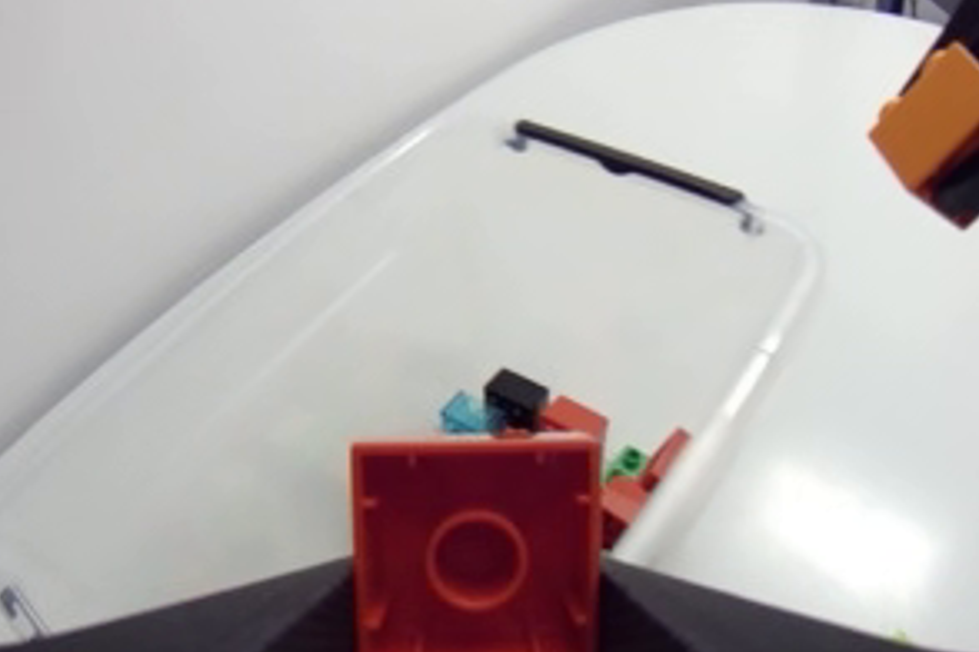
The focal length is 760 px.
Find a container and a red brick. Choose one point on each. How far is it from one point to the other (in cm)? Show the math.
Container: at (274, 360), depth ≈ 30.0 cm
Red brick: at (477, 553), depth ≈ 9.2 cm
Difference across the image ≈ 8.6 cm
Depth difference = 30.0 - 9.2 = 20.8 cm
Total distance = √(difference across the image² + depth difference²) = √(8.6² + 20.8²) = 22.5 cm
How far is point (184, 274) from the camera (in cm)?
55.5
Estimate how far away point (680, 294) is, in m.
0.316
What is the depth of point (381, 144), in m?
0.658
